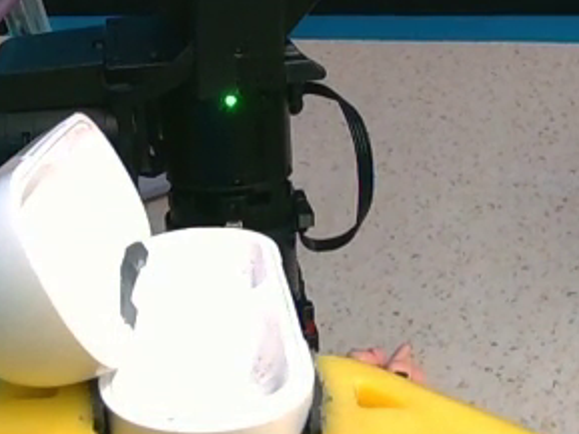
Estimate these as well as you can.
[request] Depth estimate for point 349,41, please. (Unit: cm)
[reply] Point 349,41 sits about 75.2 centimetres away.
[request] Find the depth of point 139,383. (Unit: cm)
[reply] About 7.5 centimetres from the camera.
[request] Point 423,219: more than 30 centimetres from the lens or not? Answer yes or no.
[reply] Yes
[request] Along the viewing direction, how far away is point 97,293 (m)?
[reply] It's 0.079 metres away.
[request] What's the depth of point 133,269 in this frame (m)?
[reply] 0.093 metres from the camera.
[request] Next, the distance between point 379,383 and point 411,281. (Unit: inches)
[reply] Close to 16.5 inches.
